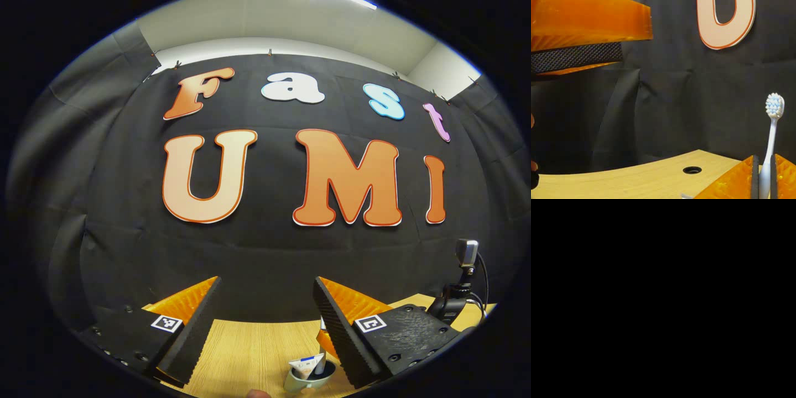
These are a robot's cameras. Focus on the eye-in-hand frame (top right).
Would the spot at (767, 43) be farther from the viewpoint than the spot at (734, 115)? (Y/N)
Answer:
N
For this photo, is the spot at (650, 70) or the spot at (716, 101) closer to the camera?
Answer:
The spot at (716, 101)
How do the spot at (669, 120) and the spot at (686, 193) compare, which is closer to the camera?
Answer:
The spot at (686, 193)
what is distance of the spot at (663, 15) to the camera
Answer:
Around 699 mm
